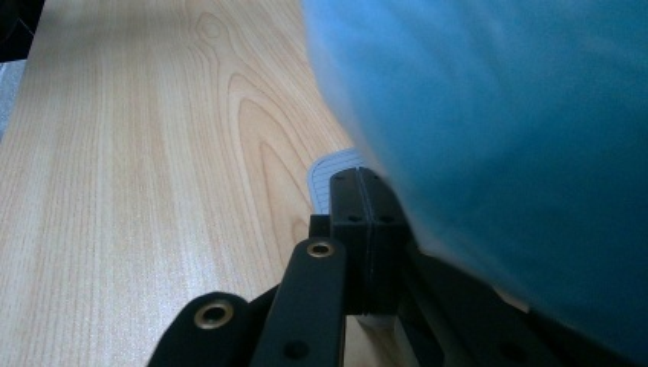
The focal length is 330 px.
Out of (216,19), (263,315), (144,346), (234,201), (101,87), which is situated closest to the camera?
(263,315)

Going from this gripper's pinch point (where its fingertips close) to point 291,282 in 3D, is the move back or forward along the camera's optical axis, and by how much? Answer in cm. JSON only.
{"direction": "back", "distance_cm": 5.0}

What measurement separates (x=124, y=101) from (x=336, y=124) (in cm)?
12.6

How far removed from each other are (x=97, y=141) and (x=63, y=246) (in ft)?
0.208

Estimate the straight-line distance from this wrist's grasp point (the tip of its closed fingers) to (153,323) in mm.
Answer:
78

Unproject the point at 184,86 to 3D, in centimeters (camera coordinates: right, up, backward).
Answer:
(-8.5, 6.0, -20.2)

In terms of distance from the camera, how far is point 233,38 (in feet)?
0.778

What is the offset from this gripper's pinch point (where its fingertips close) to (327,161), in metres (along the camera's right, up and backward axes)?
(-0.007, 0.019, -0.036)

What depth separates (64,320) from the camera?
11.5cm

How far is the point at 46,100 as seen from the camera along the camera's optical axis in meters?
0.196

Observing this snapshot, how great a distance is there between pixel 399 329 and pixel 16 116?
0.764 ft

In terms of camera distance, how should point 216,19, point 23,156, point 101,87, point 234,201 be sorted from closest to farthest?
point 234,201
point 23,156
point 101,87
point 216,19

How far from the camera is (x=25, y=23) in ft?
0.850

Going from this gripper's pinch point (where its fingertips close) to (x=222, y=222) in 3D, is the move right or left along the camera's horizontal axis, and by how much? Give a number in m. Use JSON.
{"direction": "left", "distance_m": 0.051}

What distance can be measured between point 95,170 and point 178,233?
6.2 cm

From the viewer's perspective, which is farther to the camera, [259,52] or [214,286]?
[259,52]

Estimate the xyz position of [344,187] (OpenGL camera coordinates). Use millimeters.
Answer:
(6, -1, -94)

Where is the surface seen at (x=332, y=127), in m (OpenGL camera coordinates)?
(0.005, 0.030, -0.175)

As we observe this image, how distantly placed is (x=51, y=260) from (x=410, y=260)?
139mm

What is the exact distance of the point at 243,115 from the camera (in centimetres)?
18.3

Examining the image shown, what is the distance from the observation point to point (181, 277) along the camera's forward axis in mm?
124

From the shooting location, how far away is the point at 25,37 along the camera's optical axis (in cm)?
25.6

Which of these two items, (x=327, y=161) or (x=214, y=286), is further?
(x=327, y=161)

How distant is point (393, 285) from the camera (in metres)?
0.081

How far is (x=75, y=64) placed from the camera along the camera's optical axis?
22.1 centimetres

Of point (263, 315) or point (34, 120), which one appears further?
point (34, 120)
